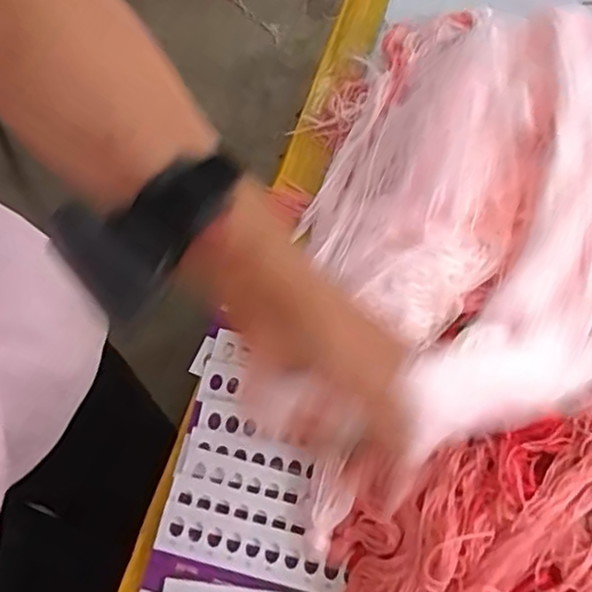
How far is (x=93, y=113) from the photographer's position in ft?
1.044

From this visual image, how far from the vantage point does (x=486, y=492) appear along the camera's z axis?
1.327 ft

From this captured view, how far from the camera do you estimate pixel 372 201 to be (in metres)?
0.532

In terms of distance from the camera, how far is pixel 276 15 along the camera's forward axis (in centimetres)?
166.2

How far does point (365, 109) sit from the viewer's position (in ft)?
1.952

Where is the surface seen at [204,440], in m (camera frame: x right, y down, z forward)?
(-0.064, 0.099, 0.495)

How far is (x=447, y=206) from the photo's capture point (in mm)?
493

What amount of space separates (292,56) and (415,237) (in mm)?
1225

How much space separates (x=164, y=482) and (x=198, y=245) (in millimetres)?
238

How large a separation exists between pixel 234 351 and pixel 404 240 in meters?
0.157

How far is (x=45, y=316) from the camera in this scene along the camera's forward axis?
0.516 m

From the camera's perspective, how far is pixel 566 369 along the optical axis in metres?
0.407

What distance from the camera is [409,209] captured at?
50.7 centimetres

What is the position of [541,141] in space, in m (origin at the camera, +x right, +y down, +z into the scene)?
(0.221, -0.141, 0.558)

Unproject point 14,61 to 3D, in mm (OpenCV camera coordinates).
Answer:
(-138, -117, 316)
